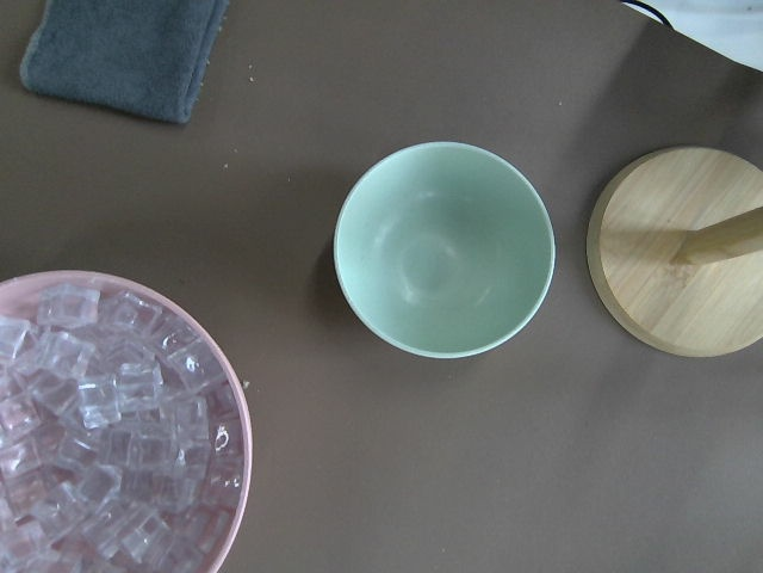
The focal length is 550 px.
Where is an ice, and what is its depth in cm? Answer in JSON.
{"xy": [67, 305], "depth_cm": 30.7}
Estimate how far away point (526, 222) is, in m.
0.351
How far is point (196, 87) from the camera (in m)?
0.399
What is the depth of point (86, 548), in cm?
31.7
